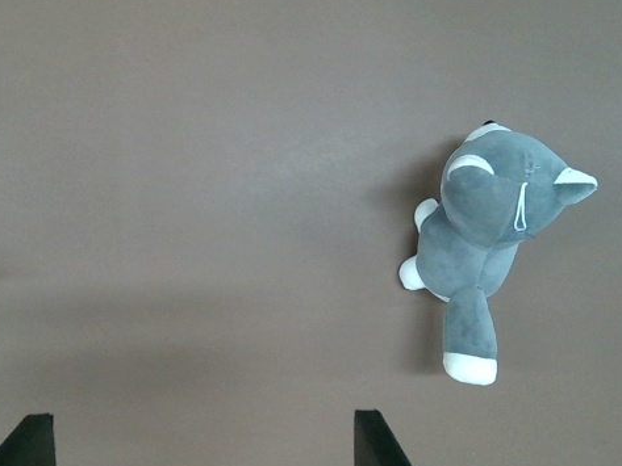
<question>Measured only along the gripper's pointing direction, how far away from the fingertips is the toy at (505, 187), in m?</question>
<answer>Roughly 0.316 m</answer>
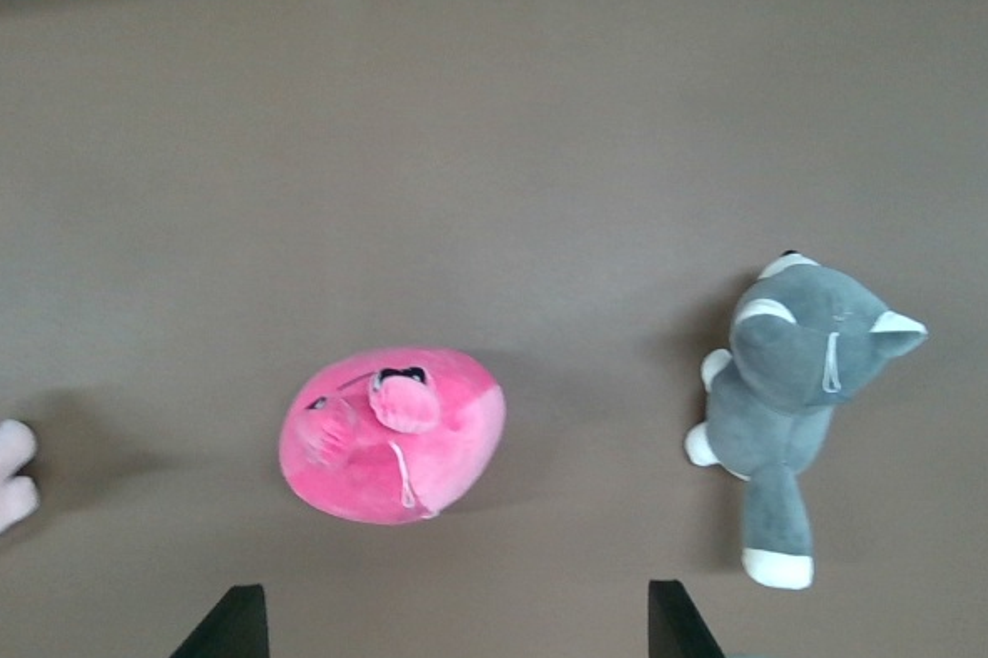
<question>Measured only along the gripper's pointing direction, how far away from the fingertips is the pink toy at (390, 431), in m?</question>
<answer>Roughly 0.304 m</answer>
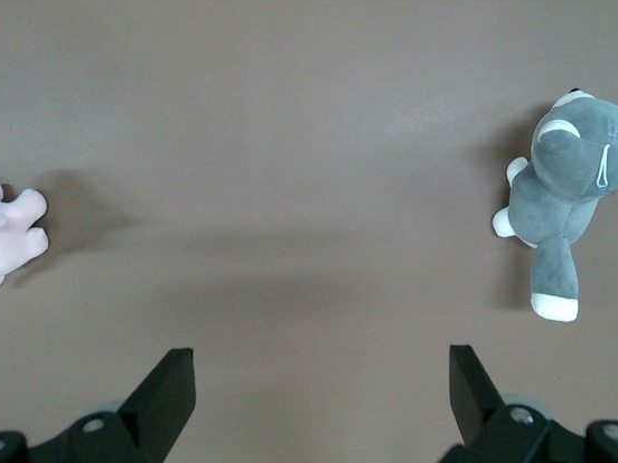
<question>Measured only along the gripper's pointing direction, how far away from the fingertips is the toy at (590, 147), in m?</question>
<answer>Roughly 0.296 m</answer>
